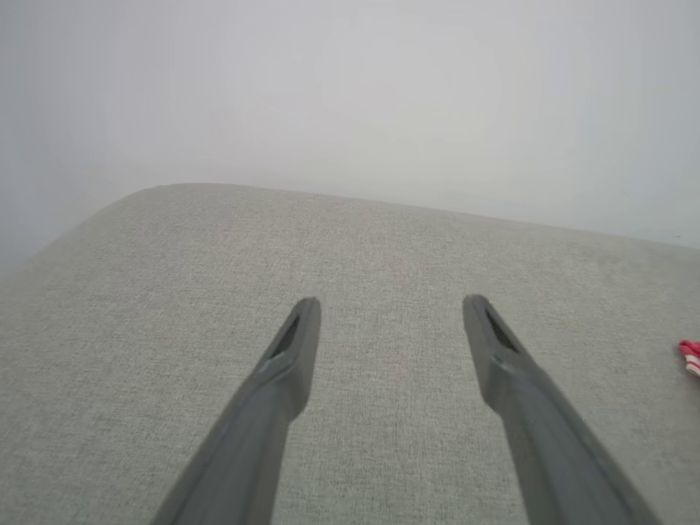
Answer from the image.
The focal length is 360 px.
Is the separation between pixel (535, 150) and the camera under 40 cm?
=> No
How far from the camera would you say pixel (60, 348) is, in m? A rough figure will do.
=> Maybe 0.26 m.
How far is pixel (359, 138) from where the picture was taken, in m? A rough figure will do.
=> Close to 0.61 m.
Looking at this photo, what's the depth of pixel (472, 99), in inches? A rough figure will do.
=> 22 in.
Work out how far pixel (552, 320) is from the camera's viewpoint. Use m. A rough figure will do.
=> Somewhere near 0.28 m.
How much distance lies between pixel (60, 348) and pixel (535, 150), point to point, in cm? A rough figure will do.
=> Just about 65 cm.
